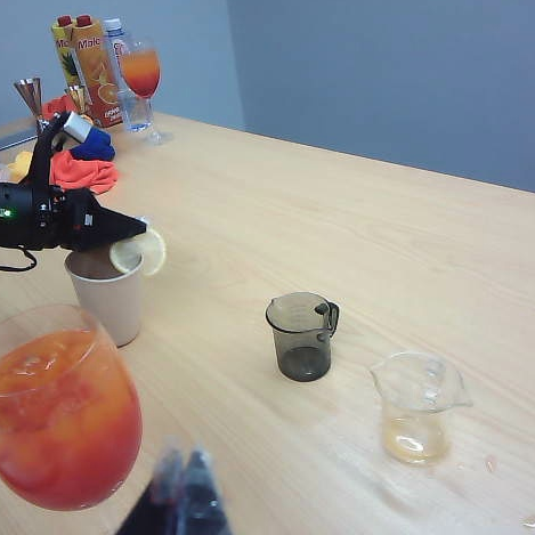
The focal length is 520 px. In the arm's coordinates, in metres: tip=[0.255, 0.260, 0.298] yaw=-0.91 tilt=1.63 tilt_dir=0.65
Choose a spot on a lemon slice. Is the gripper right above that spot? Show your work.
Lemon slice: pixel (144, 252)
Where the gripper would land: below the picture
Gap right in the picture ≈ -0.111 m
Gap up in the picture ≈ 0.406 m
Picture right, in the arm's axes = (cos(yaw), sin(yaw)) = (cos(-0.91), sin(-0.91)) = (0.614, -0.790)
Picture up, in the arm's axes = (-sin(yaw), cos(yaw)) = (0.790, 0.614)
Move = gap right · picture right + gap up · picture up = -0.111 · (0.614, -0.790) + 0.406 · (0.790, 0.614) = (0.253, 0.337) m
Target = tip + move = (0.255, 0.260) + (0.253, 0.337) = (0.508, 0.597) m
Length of the move = √(0.253² + 0.337²) = 0.421 m
Lined up (within 0.02 m)? 0.421 ≥ 0.02, so no
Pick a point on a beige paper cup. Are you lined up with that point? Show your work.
Beige paper cup: pixel (106, 301)
Where the gripper would land: below the picture
Gap right in the picture ≈ -0.149 m
Gap up in the picture ≈ 0.365 m
Picture right, in the arm's axes = (cos(yaw), sin(yaw)) = (cos(-0.91), sin(-0.91)) = (0.614, -0.790)
Picture up, in the arm's axes = (-sin(yaw), cos(yaw)) = (0.790, 0.614)
Move = gap right · picture right + gap up · picture up = -0.149 · (0.614, -0.790) + 0.365 · (0.790, 0.614) = (0.197, 0.342) m
Target = tip + move = (0.255, 0.260) + (0.197, 0.342) = (0.452, 0.602) m
Length of the move = √(0.197² + 0.342²) = 0.395 m
Lined up (within 0.02 m)? 0.395 ≥ 0.02, so no
